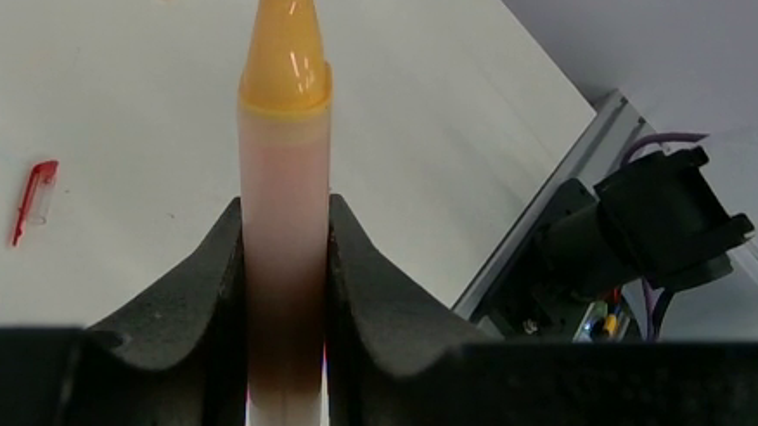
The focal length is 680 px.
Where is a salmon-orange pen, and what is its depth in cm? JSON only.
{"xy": [282, 208], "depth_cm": 10.3}
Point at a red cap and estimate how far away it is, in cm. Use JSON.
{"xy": [33, 203], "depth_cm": 34.8}
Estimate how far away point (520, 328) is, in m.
0.476
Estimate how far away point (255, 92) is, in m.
0.096
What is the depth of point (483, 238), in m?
0.518
